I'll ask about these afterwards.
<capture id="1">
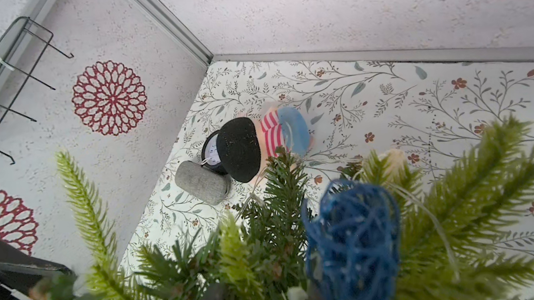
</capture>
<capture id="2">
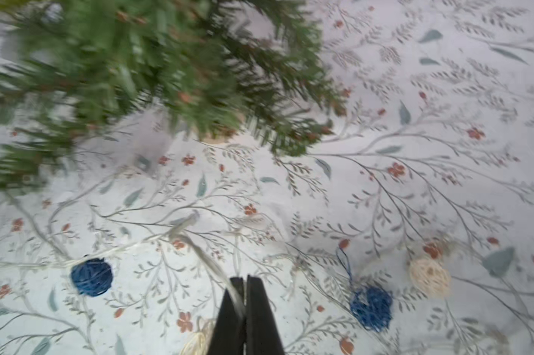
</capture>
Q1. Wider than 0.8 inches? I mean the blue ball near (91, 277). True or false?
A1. True.

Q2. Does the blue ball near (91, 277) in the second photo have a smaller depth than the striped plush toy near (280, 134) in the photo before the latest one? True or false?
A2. True.

